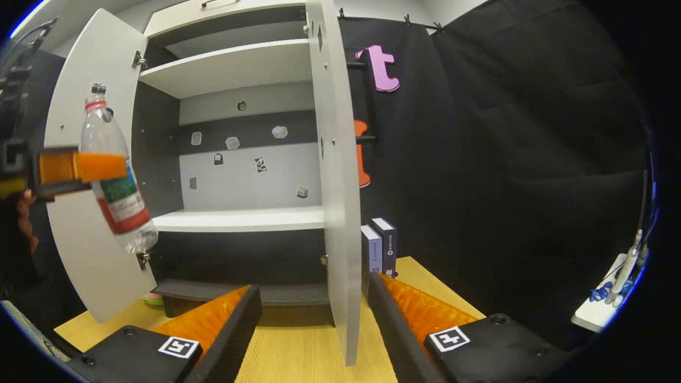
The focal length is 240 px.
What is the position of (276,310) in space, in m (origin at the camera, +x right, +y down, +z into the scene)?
(-0.187, 0.430, 0.639)

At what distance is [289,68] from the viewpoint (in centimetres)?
57.8

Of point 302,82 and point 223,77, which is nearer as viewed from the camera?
point 223,77

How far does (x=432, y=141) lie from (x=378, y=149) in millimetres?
272

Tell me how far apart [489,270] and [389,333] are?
1.084m

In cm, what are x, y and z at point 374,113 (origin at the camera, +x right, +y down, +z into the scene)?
(15.4, -37.6, 96.2)

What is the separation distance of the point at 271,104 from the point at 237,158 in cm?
24.3

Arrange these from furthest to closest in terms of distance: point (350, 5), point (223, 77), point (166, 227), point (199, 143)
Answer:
point (350, 5) > point (199, 143) > point (223, 77) > point (166, 227)

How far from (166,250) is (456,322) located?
0.765m

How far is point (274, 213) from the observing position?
0.617m

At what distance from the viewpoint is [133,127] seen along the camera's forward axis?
0.407 metres

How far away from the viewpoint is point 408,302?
11.1cm

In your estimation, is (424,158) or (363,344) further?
(424,158)

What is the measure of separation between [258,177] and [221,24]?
57.7 centimetres

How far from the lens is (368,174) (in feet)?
3.201

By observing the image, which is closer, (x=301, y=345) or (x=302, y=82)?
(x=301, y=345)

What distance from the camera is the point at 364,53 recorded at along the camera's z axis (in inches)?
36.47

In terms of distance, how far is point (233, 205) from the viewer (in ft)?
2.460

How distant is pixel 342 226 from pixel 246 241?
640 millimetres

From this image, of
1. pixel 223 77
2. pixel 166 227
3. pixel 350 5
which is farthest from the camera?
pixel 350 5

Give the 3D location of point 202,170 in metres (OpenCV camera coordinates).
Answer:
(-0.475, -0.080, 0.709)

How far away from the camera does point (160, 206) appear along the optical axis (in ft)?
1.854

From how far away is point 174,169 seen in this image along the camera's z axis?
64.7cm
